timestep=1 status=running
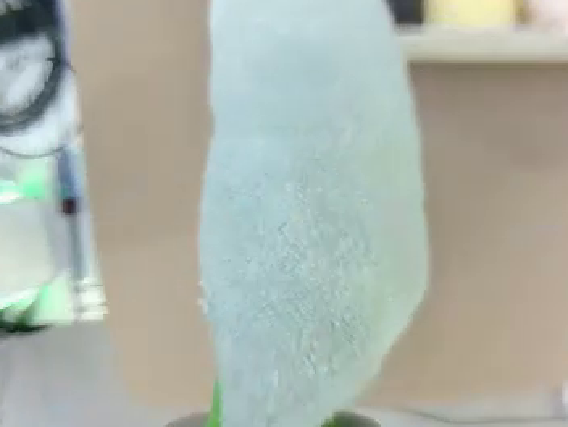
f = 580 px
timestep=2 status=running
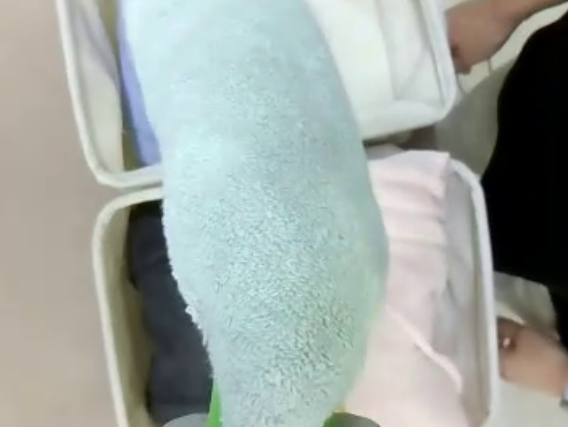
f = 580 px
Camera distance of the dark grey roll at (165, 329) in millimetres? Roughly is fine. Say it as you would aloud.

four hundred forty-three millimetres

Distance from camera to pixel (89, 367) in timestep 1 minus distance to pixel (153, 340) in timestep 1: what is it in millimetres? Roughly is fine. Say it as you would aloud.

one thousand thirty-two millimetres

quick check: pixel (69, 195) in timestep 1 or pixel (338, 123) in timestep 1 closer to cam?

pixel (338, 123) in timestep 1

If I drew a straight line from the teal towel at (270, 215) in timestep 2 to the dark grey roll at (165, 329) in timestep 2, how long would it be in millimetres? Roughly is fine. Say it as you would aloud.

three hundred forty-six millimetres

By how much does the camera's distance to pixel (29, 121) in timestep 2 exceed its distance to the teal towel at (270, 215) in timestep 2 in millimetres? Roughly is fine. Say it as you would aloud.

four hundred three millimetres

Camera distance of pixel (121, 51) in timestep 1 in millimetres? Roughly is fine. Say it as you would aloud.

six hundred eleven millimetres

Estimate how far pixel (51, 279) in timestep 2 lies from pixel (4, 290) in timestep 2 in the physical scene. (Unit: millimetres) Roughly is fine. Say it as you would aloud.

fifty-two millimetres

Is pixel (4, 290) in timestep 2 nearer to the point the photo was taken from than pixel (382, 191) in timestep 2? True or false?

false

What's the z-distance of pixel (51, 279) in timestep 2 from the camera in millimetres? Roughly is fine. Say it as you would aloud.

five hundred twenty-five millimetres

